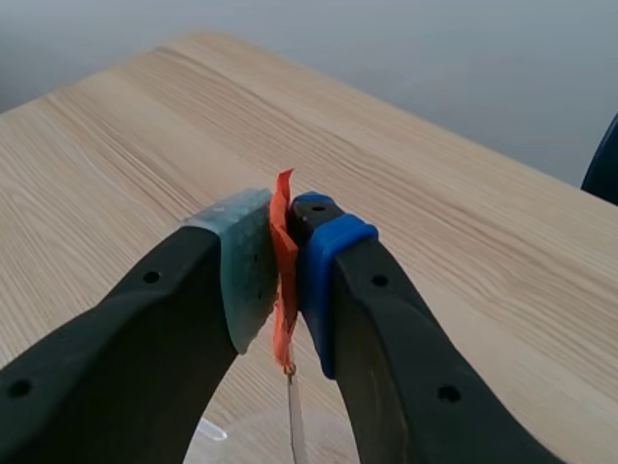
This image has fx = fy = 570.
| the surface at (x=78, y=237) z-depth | 0.46 m |
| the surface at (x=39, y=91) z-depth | 1.09 m |
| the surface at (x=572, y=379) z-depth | 0.32 m |
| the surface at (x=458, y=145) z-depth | 0.50 m |
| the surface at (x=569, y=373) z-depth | 0.33 m |
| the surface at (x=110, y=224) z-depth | 0.47 m |
